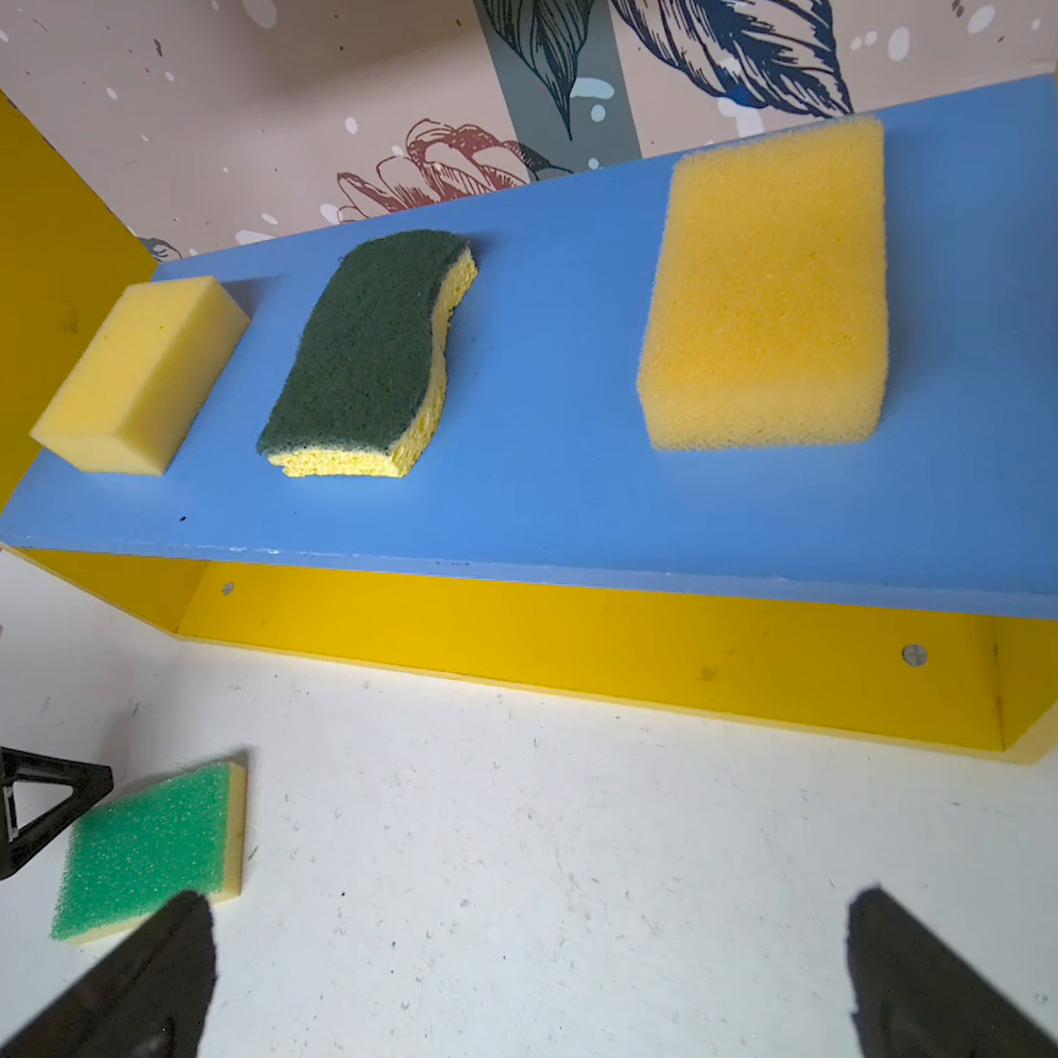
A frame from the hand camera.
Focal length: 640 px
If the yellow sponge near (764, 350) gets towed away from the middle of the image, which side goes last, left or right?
left
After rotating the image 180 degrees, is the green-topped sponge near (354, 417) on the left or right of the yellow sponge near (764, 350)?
right
